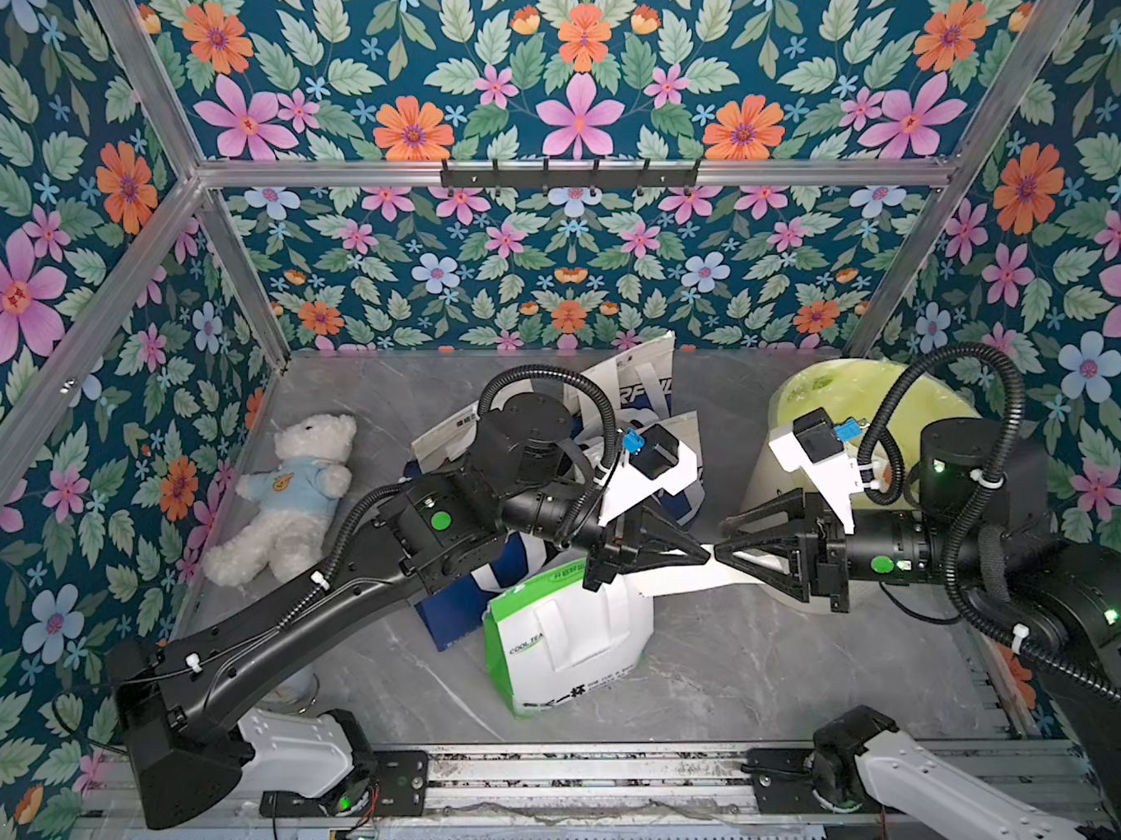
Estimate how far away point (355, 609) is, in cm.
43.4
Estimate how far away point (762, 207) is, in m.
1.02
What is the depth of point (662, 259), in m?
1.10
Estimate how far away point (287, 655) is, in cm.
41.7
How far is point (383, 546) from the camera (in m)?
0.46
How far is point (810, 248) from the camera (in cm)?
107.8
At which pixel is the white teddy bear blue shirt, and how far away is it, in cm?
(281, 530), 91.5 cm
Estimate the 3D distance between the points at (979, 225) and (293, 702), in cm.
121.2
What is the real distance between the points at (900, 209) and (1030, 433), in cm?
41.7
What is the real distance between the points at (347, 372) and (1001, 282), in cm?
112.1
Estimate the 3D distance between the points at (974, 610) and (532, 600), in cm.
40.5
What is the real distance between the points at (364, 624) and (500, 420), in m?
0.18
